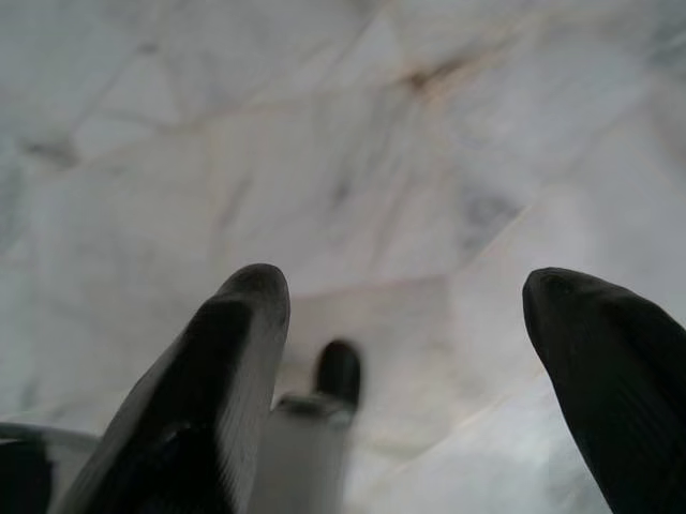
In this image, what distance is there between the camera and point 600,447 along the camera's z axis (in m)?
0.071

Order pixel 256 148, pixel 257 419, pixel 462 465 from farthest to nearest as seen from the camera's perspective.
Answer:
pixel 256 148, pixel 462 465, pixel 257 419

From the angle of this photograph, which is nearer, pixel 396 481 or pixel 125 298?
pixel 396 481

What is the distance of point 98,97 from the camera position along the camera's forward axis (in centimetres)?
81.1

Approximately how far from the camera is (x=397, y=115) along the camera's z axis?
69.5 cm

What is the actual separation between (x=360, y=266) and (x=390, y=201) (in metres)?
0.111

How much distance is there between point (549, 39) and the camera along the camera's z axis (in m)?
0.739

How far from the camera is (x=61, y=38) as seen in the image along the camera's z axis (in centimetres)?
82.7

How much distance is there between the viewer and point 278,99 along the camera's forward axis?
0.775 m

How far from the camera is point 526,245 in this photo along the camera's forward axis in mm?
637

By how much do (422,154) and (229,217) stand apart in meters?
0.347

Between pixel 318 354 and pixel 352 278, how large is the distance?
0.416 feet

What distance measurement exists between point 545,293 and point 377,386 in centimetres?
57.6

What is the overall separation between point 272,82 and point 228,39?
129mm

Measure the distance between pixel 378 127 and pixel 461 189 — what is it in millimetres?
168

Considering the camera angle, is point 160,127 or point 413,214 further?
point 160,127

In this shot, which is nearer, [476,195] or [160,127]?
[476,195]

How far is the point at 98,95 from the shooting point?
81.1cm

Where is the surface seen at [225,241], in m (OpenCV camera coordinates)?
(-0.201, -0.017, 0.746)

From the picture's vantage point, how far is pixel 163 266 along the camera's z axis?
774mm

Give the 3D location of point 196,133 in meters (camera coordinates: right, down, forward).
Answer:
(-0.267, -0.220, 0.791)

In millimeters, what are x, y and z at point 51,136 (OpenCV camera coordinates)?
(-553, -220, 813)

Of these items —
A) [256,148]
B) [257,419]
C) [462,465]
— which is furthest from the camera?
[256,148]
